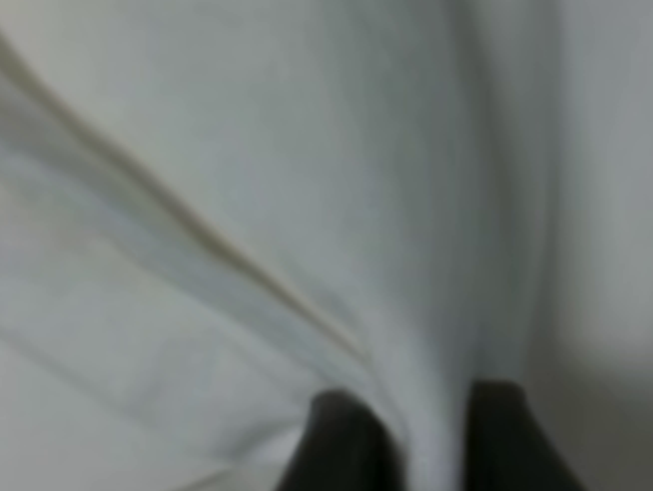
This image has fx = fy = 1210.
Along the camera's viewing axis, the surface at 190,470 is 0.156 m out.
The camera sees the surface at 562,350 at a depth of 0.160 m.
The surface at 636,272 has a depth from the camera of 0.160 m.
In the real scene, the surface at 636,272 and the surface at 254,376 are separated by 0.052 m, point to point.
The estimated depth of the surface at 254,376 from the camera is 0.150 m.
The distance from the camera to the surface at 568,284 is 0.160 m.
Straight-line distance, the surface at 36,470 to the surface at 568,284: 0.072 m.
